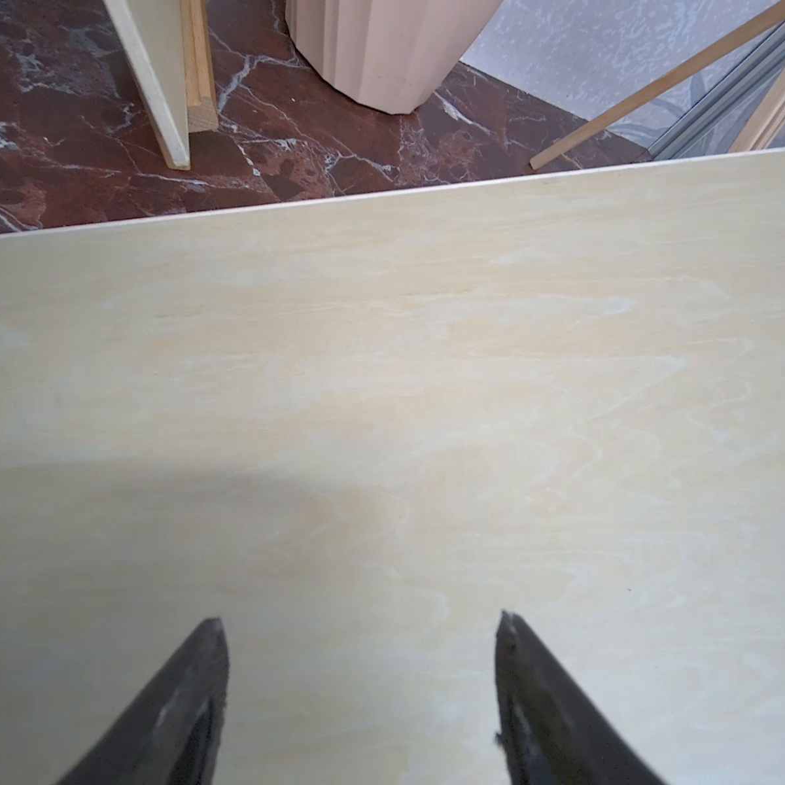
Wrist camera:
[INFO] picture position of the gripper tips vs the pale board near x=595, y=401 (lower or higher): lower
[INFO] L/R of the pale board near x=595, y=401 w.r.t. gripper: right
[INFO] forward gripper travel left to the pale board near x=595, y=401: 10.2 centimeters
